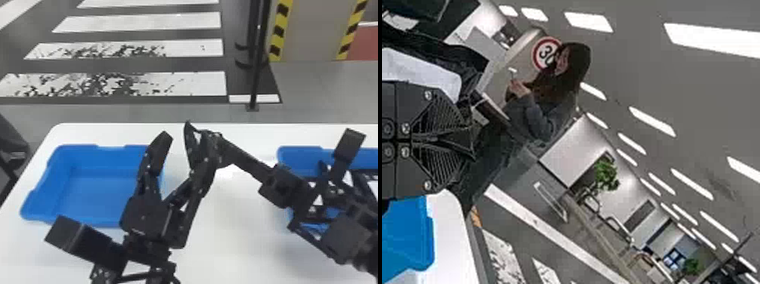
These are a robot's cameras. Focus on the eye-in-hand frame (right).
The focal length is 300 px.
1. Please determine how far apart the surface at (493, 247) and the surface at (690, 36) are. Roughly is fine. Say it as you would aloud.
two hundred sixty-eight centimetres
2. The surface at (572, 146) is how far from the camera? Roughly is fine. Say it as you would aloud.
seven hundred thirty-four centimetres
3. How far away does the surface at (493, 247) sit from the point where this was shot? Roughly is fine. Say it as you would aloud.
two hundred sixty-eight centimetres
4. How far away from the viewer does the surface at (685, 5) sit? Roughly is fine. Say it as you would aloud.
two hundred seventy centimetres
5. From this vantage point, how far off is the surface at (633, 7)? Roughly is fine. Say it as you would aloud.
three hundred thirty-four centimetres
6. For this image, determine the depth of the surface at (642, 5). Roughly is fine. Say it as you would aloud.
three hundred twenty centimetres
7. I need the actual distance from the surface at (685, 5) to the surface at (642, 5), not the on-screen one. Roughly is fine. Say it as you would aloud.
sixty centimetres
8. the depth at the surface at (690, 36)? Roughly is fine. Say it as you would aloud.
two hundred ninety-two centimetres
